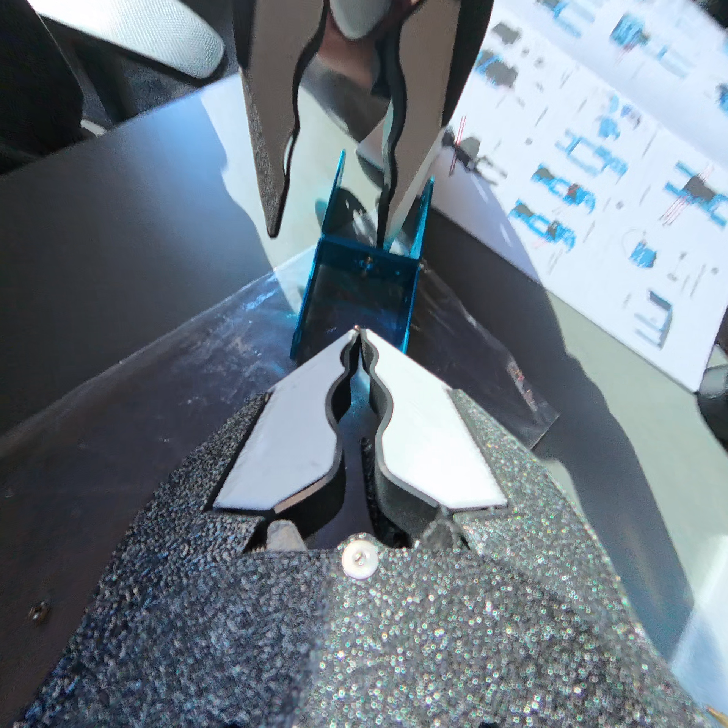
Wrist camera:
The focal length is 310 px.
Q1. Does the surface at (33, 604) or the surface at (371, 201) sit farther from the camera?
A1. That's the surface at (371, 201).

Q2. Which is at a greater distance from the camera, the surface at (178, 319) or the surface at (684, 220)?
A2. The surface at (684, 220) is further away.

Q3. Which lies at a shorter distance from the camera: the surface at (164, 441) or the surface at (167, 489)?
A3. I'd say the surface at (167, 489).

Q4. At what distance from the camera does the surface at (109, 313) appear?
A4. About 15.5cm.

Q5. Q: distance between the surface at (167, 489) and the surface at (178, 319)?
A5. Close to 11.9cm.

